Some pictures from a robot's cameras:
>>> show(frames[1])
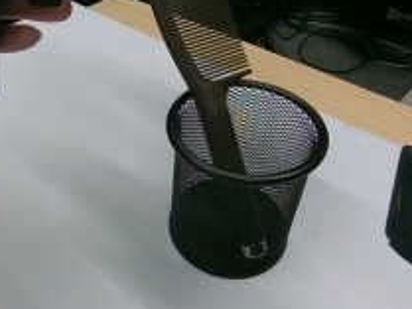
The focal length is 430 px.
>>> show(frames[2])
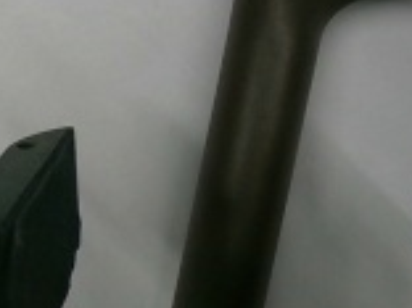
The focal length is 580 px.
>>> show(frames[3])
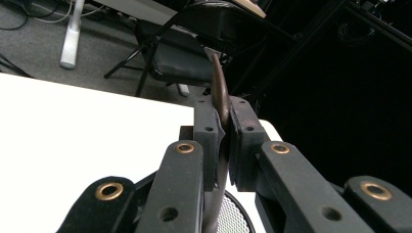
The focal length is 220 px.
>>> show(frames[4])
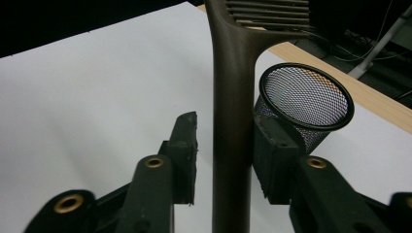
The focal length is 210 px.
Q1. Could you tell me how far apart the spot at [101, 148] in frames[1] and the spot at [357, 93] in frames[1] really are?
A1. Around 28.8 cm.

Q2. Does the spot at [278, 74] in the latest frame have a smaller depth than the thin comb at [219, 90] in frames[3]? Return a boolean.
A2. False

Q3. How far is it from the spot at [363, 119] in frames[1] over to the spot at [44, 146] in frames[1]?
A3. Around 31.4 cm.

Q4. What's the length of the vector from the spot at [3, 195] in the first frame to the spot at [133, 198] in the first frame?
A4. Around 10.2 cm.

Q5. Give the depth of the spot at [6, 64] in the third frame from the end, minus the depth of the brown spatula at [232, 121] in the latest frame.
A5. 3.6 cm.

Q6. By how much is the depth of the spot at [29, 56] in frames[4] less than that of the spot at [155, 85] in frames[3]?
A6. 114.6 cm.

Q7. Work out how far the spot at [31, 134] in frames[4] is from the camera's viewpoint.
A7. Around 25.9 cm.

